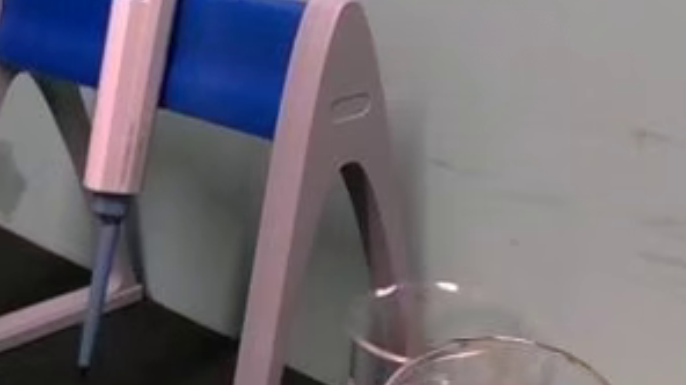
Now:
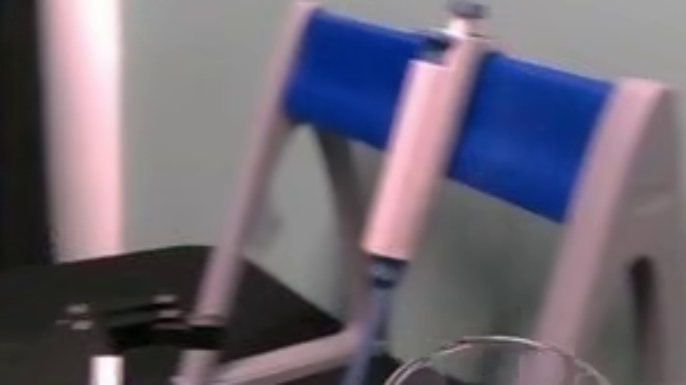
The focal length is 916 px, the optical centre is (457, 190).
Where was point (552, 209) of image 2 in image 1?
[263, 127]
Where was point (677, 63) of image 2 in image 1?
out of view
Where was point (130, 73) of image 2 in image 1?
out of view
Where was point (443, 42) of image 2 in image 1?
out of view
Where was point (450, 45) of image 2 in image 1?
out of view
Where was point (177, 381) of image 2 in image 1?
out of view
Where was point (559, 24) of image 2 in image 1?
out of view
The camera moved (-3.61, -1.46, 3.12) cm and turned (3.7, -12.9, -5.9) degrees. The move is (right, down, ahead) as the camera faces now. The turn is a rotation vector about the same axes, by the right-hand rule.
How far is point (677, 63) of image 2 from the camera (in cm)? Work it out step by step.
Match in image 1: out of view, so can't triangulate
Depth by eye: about 49.3 cm
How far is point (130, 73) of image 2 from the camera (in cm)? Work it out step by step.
Match in image 1: out of view, so can't triangulate
Depth by eye: about 106.7 cm
